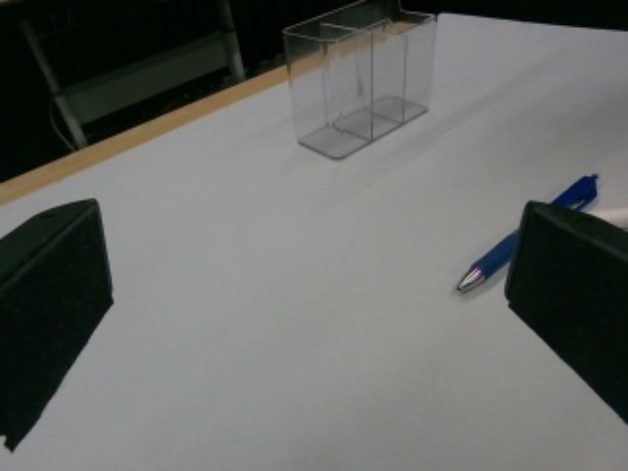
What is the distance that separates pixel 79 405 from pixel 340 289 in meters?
0.16

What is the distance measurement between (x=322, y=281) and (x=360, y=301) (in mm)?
28

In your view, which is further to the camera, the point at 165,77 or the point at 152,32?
the point at 152,32

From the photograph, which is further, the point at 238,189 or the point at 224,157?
the point at 224,157

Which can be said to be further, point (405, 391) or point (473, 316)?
point (473, 316)

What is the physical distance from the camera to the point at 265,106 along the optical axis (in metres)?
0.49

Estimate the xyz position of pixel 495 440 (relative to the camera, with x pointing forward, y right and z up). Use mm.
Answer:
(191, 78, -89)

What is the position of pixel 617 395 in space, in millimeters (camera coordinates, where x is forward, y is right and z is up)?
(73, 49, -26)

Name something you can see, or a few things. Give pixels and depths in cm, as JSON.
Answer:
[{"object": "blue pen", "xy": [493, 261], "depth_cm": 25.9}]

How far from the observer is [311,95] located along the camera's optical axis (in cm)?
36.9

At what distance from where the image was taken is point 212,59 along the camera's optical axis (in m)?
1.87

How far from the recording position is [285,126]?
444 mm

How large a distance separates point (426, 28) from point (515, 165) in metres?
0.13

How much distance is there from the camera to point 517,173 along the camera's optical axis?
1.107 feet

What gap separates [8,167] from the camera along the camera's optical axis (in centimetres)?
171.0

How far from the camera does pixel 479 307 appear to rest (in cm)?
24.6

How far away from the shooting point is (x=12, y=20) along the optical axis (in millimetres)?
956

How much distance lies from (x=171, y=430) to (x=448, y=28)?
2.034ft
